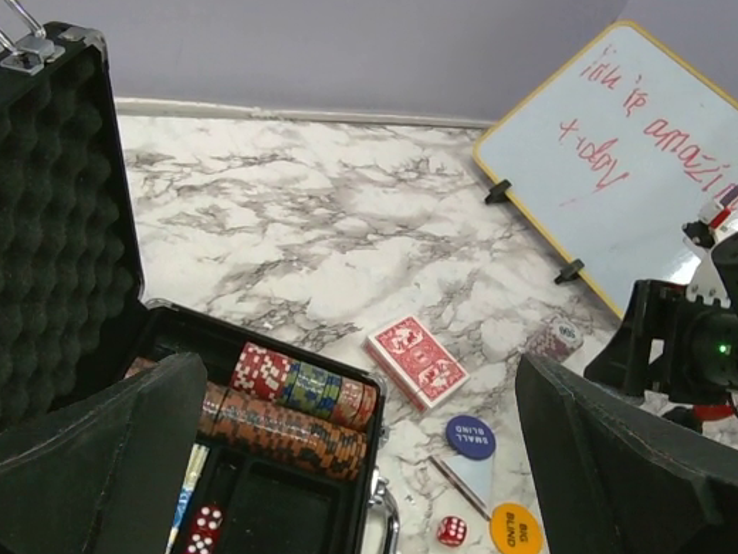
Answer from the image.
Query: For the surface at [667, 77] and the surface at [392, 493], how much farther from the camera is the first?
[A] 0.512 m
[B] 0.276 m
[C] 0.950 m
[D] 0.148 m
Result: [B]
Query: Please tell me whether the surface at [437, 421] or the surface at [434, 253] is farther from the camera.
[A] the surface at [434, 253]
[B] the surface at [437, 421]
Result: [A]
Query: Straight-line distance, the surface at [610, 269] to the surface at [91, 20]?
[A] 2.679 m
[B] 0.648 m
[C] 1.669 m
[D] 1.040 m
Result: [B]
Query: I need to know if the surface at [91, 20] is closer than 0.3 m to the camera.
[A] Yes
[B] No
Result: [B]
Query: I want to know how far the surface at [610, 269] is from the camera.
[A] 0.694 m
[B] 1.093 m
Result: [A]
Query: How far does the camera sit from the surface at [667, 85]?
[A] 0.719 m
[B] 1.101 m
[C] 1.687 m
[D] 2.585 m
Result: [A]
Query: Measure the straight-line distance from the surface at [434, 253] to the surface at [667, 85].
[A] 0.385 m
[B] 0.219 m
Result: [A]
